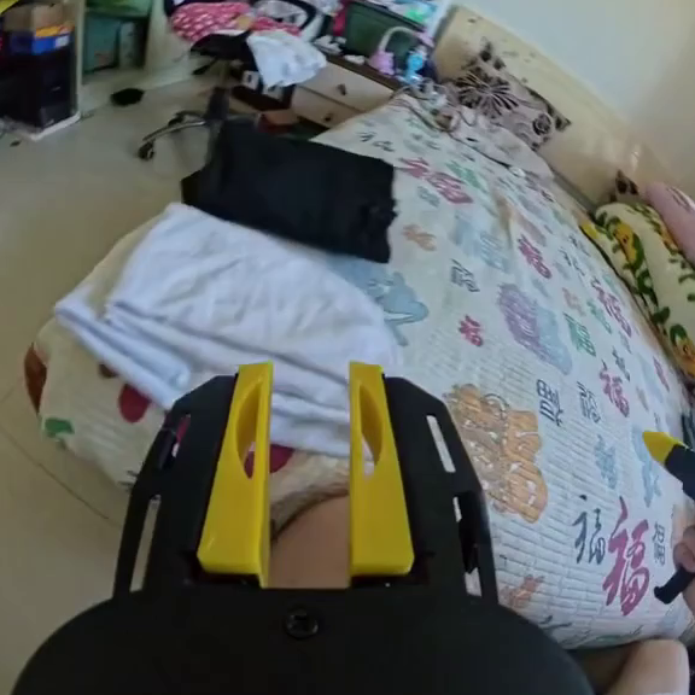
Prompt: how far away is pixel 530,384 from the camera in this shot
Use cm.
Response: The depth is 51.6 cm.

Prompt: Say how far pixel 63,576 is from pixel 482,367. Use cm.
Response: About 89.9 cm, straight-line.

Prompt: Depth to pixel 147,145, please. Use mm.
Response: It's roughly 1145 mm from the lens.

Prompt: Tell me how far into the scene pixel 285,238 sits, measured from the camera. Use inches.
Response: Maybe 17.7 in.

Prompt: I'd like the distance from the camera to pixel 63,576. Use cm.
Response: Looks like 43.8 cm.

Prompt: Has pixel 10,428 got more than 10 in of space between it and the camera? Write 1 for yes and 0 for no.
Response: 1

